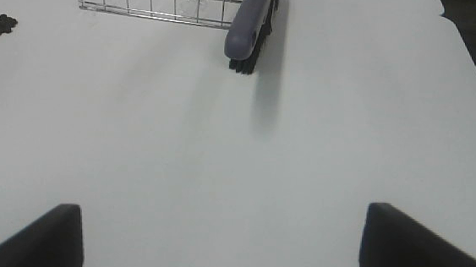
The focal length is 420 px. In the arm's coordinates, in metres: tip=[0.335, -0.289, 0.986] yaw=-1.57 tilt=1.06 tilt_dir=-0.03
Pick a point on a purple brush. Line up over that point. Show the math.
Purple brush: at (253, 8)
Spot straight below the gripper: below the image
Offset right in the image ≈ 0.047 m
Offset up in the image ≈ 0.333 m
Image right, in the arm's axes = (cos(yaw), sin(yaw)) = (cos(-1.57), sin(-1.57)) = (0.001, -1.000)
Image up, in the arm's axes = (-sin(yaw), cos(yaw)) = (1.000, 0.001)
Move = offset right × image right + offset up × image up = 0.047 × (0.001, -1.000) + 0.333 × (1.000, 0.001) = (0.333, -0.047) m
New position = tip + move = (0.335, -0.289) + (0.333, -0.047) = (0.668, -0.336) m
Distance to move = √(0.333² + (-0.047)²) = 0.336 m
Lined up before moving (within 0.02 m)? 0.336 ≥ 0.02, so no
